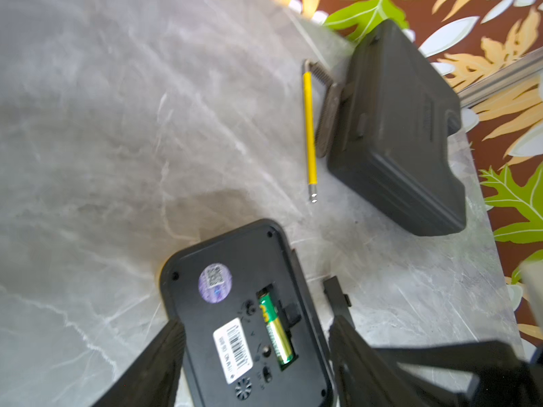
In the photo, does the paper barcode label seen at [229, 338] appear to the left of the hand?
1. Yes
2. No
1
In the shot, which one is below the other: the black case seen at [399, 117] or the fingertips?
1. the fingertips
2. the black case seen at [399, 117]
1
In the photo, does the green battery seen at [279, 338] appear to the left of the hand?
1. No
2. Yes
1
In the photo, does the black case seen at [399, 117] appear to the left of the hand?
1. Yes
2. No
2
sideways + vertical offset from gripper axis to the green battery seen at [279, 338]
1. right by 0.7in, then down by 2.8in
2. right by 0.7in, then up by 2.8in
1
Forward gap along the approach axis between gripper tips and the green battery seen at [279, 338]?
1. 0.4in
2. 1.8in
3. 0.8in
2
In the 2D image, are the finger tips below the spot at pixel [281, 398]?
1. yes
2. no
2
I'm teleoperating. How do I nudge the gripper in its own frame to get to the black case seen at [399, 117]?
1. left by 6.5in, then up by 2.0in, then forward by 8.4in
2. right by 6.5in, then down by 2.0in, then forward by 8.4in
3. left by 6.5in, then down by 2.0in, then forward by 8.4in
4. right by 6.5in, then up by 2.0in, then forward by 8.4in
4
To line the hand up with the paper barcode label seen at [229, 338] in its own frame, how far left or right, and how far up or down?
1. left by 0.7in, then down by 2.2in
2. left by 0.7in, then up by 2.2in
1
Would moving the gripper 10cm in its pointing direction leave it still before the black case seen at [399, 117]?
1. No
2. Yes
2
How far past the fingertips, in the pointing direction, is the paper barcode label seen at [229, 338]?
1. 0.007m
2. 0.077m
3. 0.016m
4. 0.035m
4
